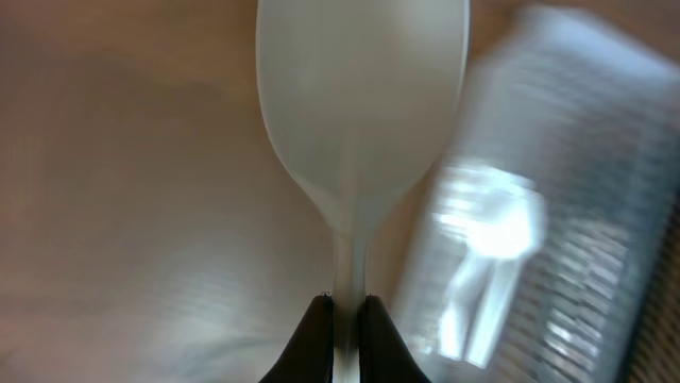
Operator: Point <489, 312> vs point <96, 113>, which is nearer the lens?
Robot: point <96, 113>
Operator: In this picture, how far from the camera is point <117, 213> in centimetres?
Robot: 26.0cm
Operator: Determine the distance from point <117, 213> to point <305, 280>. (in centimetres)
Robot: 15.4cm
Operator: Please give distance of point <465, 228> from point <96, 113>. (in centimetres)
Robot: 32.0cm
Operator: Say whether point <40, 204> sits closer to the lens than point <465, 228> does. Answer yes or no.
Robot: yes
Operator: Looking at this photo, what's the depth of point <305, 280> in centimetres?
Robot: 29.1cm
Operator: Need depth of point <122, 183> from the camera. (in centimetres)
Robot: 26.0cm
